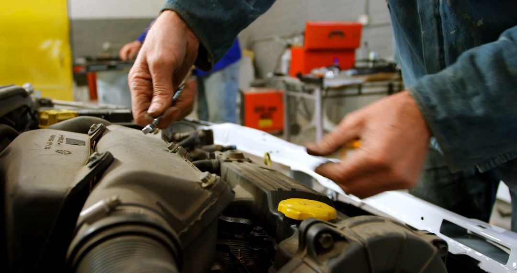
### Roughly how far is the red toolbox at (326, 46) from the spot at pixel (214, 35) in the actual scene?
Roughly 6.3 feet.

### How far apart are the spot at pixel (462, 24) and the spot at pixel (470, 158) in real space, point to point?
That's roughly 1.4 feet.

### What distance separates the red toolbox at (326, 46) from the camera?
Roughly 11.8 feet.

### What's the camera's distance to the spot at pixel (462, 24)?
I'd say 5.4 feet.

### Which has the larger distance to the camera, the spot at pixel (470, 158) or the spot at pixel (214, 35)?
The spot at pixel (214, 35) is further away.

### how far away is the spot at pixel (194, 35) from the camera in this shot
Looks like 5.7 feet.

